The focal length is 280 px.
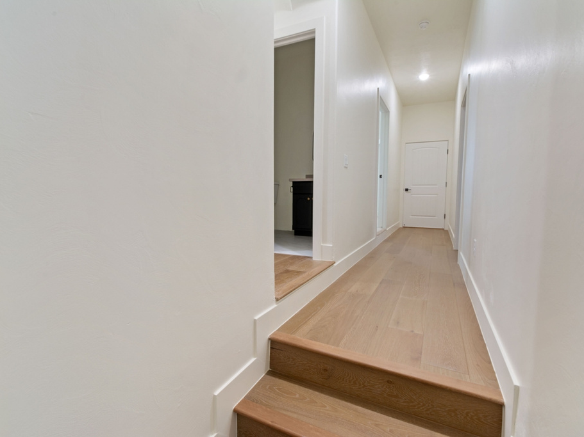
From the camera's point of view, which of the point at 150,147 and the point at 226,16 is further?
the point at 226,16

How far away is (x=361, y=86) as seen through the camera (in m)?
2.95

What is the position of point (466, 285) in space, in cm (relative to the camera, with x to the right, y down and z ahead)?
(143, 55, 229)

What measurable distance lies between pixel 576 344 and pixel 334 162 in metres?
1.86

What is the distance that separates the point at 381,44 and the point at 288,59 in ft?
4.14

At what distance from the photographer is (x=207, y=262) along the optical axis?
1.02 m

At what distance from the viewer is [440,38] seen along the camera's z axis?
138 inches

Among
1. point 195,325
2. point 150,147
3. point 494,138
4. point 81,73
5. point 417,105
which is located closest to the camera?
point 81,73

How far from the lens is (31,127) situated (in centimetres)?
56

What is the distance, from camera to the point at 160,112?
823 mm

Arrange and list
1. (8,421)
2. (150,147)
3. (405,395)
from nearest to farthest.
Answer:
(8,421), (150,147), (405,395)

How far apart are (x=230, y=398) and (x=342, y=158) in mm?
1935

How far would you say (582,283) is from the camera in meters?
0.58

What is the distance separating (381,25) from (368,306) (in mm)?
3201

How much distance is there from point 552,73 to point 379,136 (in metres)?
3.38

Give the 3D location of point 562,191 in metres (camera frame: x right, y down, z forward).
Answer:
(0.68, -0.07, 0.70)

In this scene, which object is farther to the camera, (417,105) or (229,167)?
(417,105)

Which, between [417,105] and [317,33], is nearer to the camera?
[317,33]

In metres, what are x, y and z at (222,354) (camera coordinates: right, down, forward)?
(-0.28, 0.54, 1.11)

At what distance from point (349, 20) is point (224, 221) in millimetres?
2378

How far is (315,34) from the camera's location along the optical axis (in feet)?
7.43

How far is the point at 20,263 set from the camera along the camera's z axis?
55 cm

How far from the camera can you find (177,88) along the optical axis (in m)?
0.88
